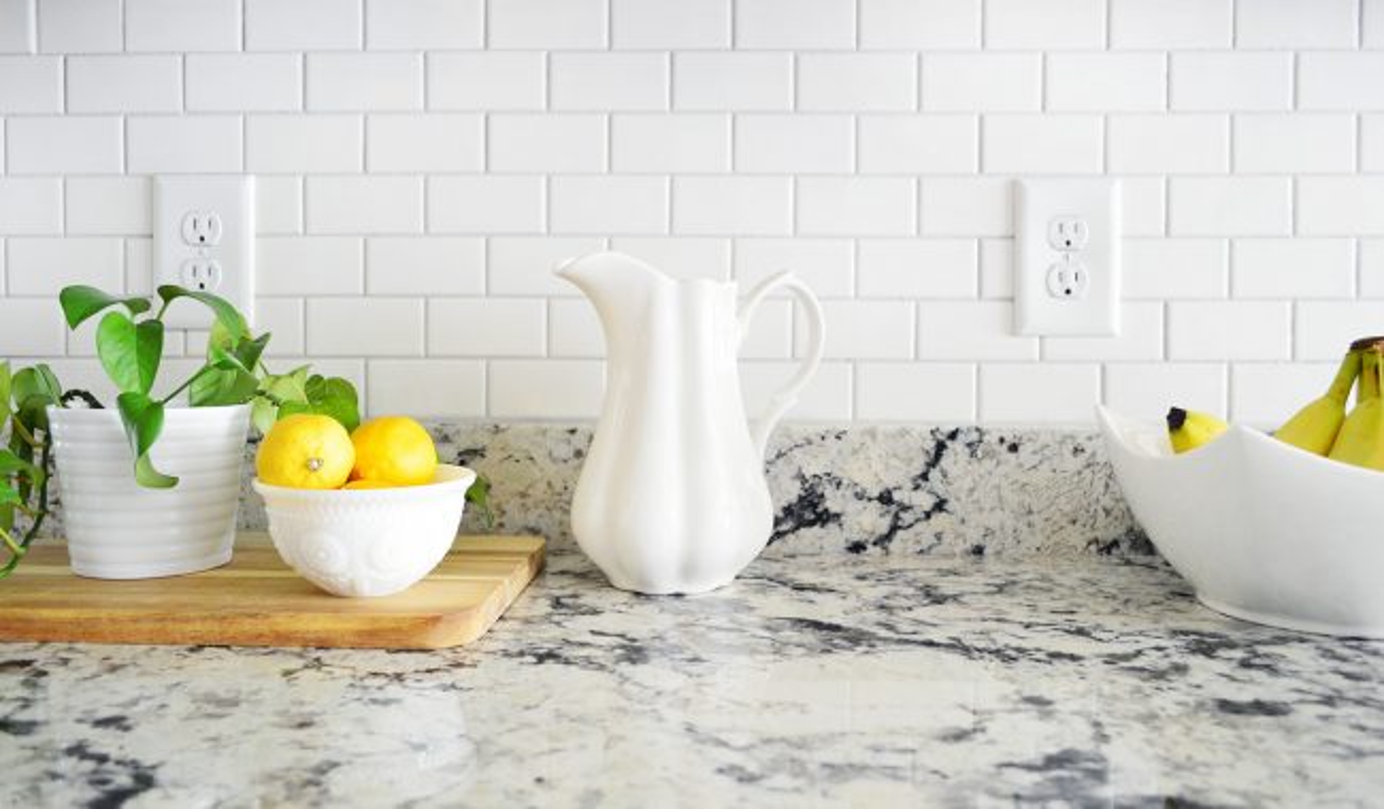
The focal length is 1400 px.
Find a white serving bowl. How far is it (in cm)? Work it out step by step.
Location: (367, 531)
Endpoints: (273, 539), (460, 522)
Apparent size = √((460 − 273)² + (539 − 522)²) = 188 px
Physical size ≈ 12.3 cm
Distance from the camera = focal length × physical size ÷ apparent size = 1400 × 12.3 ÷ 188 = 91.6 cm
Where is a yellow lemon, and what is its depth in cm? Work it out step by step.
Location: (305, 452)
Endpoints: (256, 456), (354, 450)
Apparent size = √((354 − 256)² + (456 − 450)²) = 98 px
Physical size ≈ 6.4 cm
Distance from the camera = focal length × physical size ÷ apparent size = 1400 × 6.4 ÷ 98 = 91.4 cm
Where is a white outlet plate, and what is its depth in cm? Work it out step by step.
Location: (1048, 252)
Endpoints: (1065, 179), (1067, 333)
Apparent size = √((1067 − 1065)² + (333 − 179)²) = 154 px
Physical size ≈ 12.6 cm
Distance from the camera = focal length × physical size ÷ apparent size = 1400 × 12.6 ÷ 154 = 114.5 cm
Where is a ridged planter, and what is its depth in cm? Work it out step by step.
Location: (141, 512)
Endpoints: (62, 507), (239, 475)
Apparent size = √((239 − 62)² + (507 − 475)²) = 180 px
Physical size ≈ 12.7 cm
Distance from the camera = focal length × physical size ÷ apparent size = 1400 × 12.7 ÷ 180 = 98.8 cm
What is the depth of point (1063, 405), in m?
1.16
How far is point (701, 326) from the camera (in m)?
0.99
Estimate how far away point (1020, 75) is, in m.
1.16
